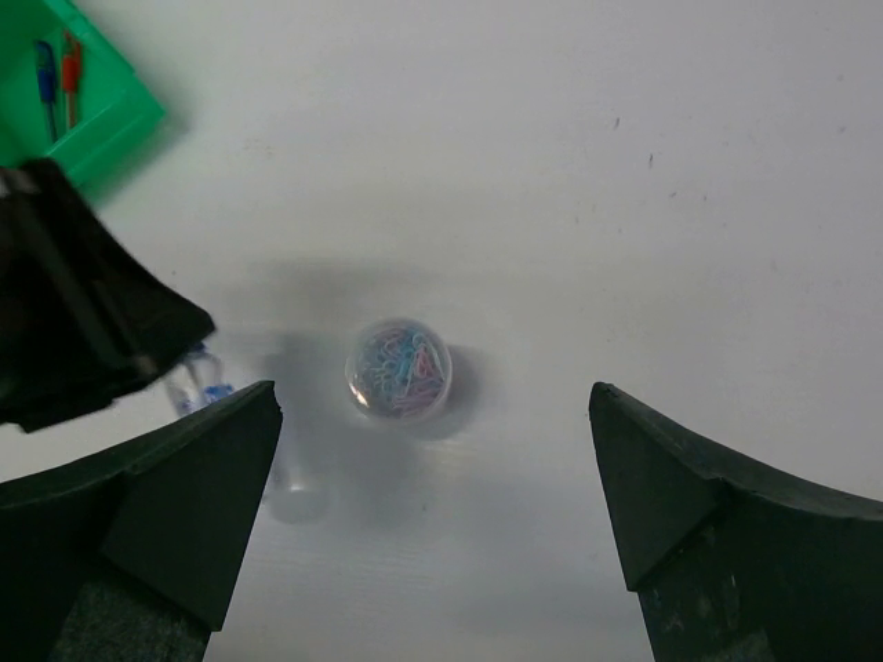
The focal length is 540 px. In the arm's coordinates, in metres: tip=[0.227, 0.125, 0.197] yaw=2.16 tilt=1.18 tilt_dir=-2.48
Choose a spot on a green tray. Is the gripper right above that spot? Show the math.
Green tray: pixel (117, 113)
Where the gripper would land: (501, 449)
Error right in the picture ≈ -0.268 m
Error up in the picture ≈ 0.237 m
Picture right, in the arm's axes = (cos(yaw), sin(yaw)) = (cos(2.16), sin(2.16)) = (-0.556, 0.831)
Picture up, in the arm's axes = (-sin(yaw), cos(yaw)) = (-0.831, -0.556)
Move = error right × picture right + error up × picture up = -0.268 × (-0.556, 0.831) + 0.237 × (-0.831, -0.556) = (-0.048, -0.354) m
Target = tip + move = (0.227, 0.125) + (-0.048, -0.354) = (0.179, -0.229) m
Distance to move = √((-0.048)² + (-0.354)²) = 0.357 m
Lined up (within 0.02 m)? 0.357 ≥ 0.02, so no
